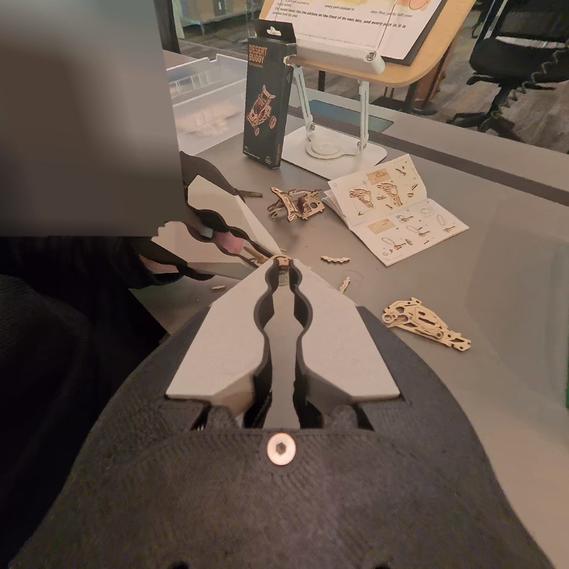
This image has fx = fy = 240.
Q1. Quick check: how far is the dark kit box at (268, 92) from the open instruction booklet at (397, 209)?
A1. 0.304 meters

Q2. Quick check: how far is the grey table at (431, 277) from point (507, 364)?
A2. 0.125 meters

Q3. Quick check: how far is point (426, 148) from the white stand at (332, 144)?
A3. 0.203 meters

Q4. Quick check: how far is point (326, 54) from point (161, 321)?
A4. 0.453 meters

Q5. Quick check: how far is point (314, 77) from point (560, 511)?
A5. 3.619 meters

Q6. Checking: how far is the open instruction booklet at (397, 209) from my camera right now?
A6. 0.404 meters

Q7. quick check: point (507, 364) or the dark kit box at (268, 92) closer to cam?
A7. point (507, 364)

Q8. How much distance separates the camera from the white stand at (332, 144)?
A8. 0.524 meters

